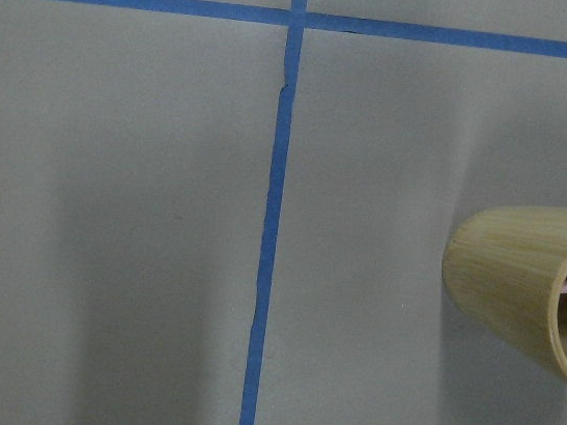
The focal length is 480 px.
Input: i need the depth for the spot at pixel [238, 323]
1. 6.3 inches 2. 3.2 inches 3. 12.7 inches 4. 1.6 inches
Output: 3. 12.7 inches
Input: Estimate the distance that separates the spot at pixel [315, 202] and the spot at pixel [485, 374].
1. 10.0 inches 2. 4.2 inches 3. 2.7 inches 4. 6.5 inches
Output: 4. 6.5 inches
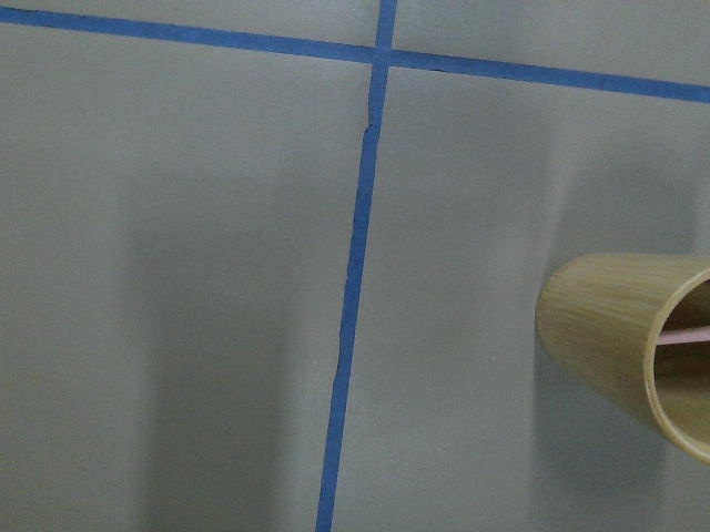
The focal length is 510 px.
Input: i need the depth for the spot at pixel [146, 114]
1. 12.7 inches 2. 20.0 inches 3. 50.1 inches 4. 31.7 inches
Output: 1. 12.7 inches
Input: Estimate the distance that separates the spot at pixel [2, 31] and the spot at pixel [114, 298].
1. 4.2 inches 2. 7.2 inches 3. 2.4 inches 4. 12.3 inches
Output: 2. 7.2 inches
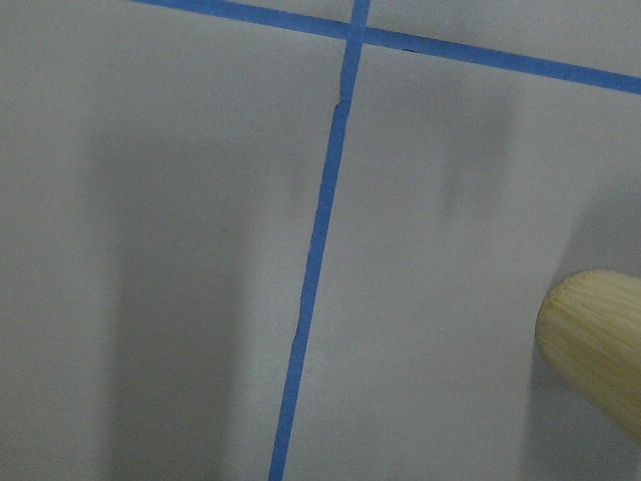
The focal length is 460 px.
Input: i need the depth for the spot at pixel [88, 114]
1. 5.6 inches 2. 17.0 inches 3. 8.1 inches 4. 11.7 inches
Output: 4. 11.7 inches
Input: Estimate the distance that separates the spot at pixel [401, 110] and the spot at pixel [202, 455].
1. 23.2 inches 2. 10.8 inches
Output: 2. 10.8 inches
